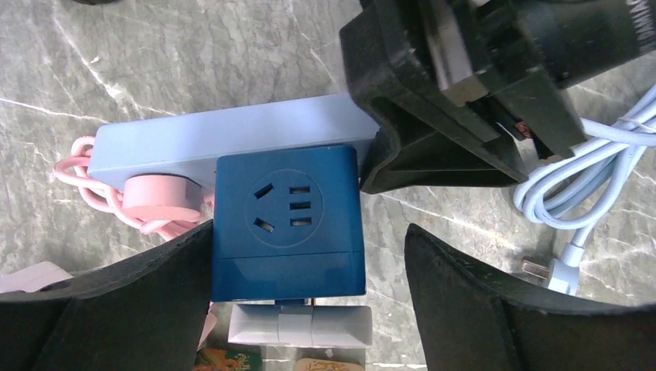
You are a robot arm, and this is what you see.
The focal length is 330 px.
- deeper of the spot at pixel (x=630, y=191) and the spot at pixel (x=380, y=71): the spot at pixel (x=630, y=191)
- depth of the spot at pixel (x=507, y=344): 6.4 cm
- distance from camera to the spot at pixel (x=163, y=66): 27.3 cm
